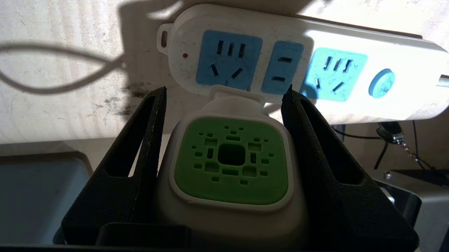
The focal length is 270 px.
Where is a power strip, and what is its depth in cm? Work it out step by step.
Location: (364, 71)
Opposite edges: (157, 41), (435, 85)
Size in the image = sqrt((435 - 157)^2 + (85 - 41)^2) = 281 px
Physical size ≈ 18.4 cm
Distance = focal length * physical size / size in the image = 270 * 18.4 / 281 = 17.7 cm
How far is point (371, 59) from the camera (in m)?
0.164
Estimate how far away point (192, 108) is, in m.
0.216
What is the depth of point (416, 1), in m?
0.175
